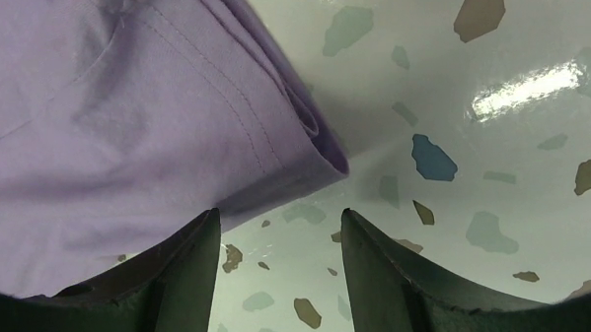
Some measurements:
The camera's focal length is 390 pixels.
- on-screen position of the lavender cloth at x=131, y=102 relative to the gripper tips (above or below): above
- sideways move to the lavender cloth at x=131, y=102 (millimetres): left: 62
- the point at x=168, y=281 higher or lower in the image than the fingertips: lower
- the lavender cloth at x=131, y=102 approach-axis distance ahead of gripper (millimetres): 43
